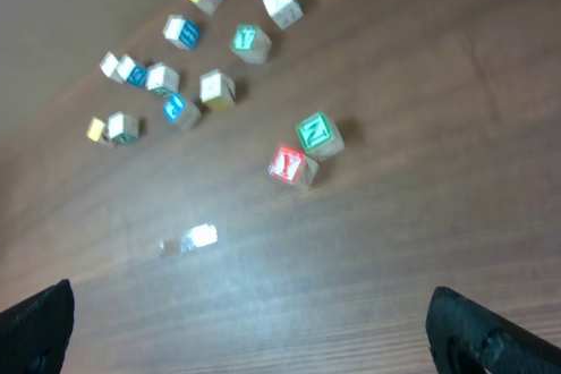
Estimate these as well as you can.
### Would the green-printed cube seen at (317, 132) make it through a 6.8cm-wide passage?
Yes.

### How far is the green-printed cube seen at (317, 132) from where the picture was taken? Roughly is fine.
34cm.

